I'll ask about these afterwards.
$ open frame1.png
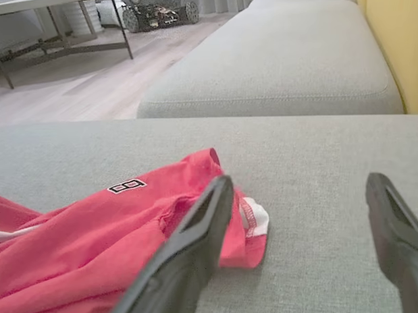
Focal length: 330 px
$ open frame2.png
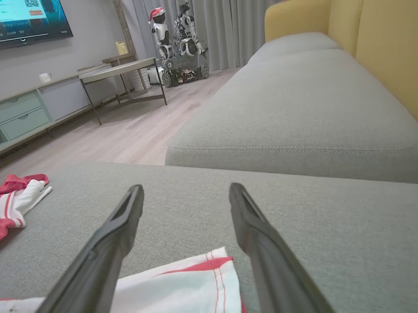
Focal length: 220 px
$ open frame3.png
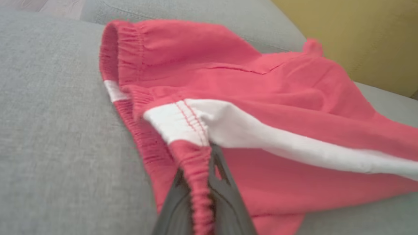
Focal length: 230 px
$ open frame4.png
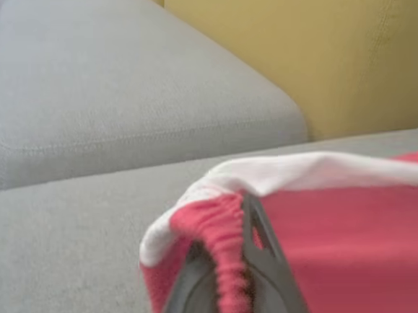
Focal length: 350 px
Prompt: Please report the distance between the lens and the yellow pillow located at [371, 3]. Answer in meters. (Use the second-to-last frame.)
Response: 0.544 m.

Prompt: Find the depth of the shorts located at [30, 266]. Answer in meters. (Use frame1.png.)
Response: Somewhere near 0.262 m.

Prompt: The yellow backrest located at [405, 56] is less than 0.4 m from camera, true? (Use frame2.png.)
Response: No

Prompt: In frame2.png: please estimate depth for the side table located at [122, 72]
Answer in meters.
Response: The depth is 1.952 m.

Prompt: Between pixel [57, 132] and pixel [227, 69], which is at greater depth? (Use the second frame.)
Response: I'd go with pixel [227, 69].

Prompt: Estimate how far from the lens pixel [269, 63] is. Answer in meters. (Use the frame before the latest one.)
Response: Roughly 0.244 m.

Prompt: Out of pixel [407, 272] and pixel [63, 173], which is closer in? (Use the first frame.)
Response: Closer: pixel [407, 272]

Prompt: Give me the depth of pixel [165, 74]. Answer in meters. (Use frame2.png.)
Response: The camera is 3.213 m from pixel [165, 74].

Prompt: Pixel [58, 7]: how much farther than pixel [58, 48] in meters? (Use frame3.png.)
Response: 0.827 m farther.

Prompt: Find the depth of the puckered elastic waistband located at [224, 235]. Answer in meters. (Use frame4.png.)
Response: About 0.079 m from the camera.

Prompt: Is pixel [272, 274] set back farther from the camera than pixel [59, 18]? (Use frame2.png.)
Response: No

